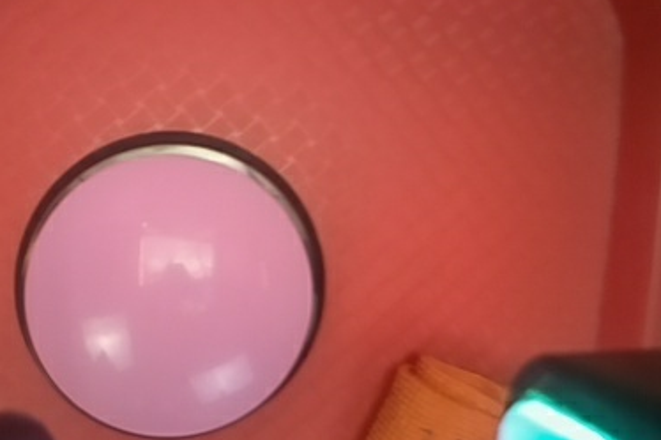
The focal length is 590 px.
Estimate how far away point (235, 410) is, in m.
0.15
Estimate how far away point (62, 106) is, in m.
0.17
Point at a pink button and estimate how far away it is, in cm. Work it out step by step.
Location: (168, 285)
Edges: (62, 392), (276, 179)
Span in pixels = √((276 - 62)² + (392 - 179)²) = 302 px
Real span ≈ 7.7 cm
Distance = focal length · real span / span in pixels = 590 · 7.7 / 302 = 15.0 cm
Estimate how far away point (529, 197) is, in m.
0.20
